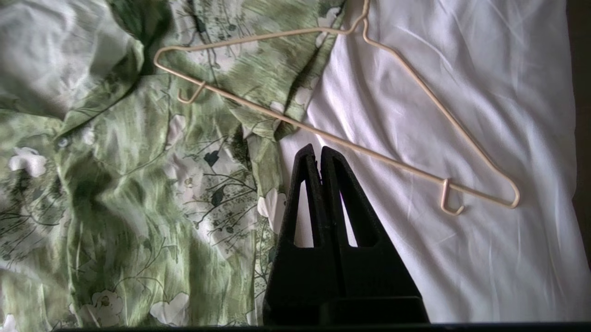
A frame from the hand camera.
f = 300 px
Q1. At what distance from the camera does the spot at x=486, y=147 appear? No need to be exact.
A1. roughly 0.30 m

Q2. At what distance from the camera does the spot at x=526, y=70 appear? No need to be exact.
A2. roughly 0.29 m

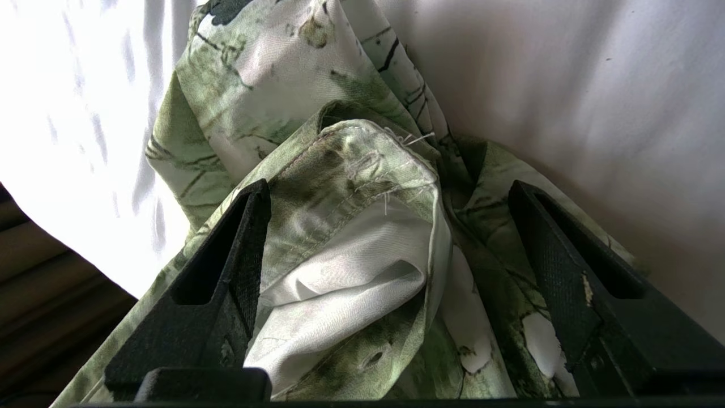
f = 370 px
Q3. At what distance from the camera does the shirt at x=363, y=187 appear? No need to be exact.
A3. roughly 0.11 m

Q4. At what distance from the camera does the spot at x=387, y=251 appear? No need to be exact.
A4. roughly 0.11 m

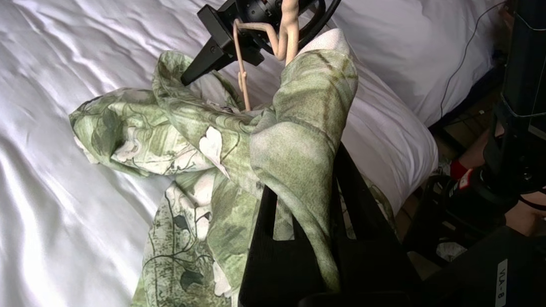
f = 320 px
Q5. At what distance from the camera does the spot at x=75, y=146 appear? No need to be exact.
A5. roughly 0.37 m

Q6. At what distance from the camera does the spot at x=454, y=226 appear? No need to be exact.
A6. roughly 0.53 m

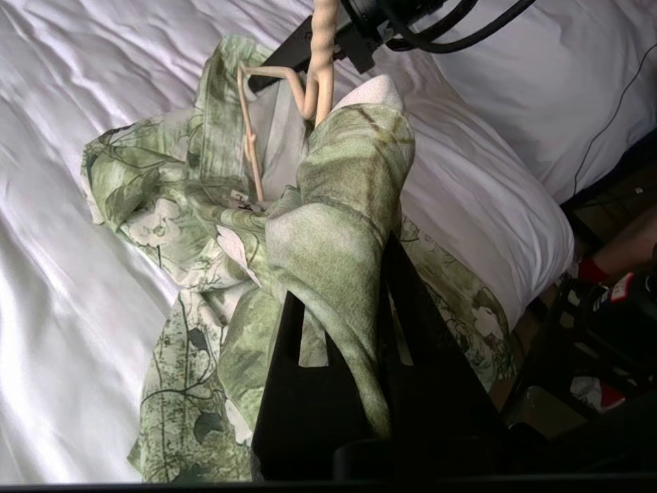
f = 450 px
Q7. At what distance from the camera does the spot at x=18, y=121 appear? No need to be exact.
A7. roughly 0.36 m

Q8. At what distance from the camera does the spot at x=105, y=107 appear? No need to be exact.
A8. roughly 0.41 m

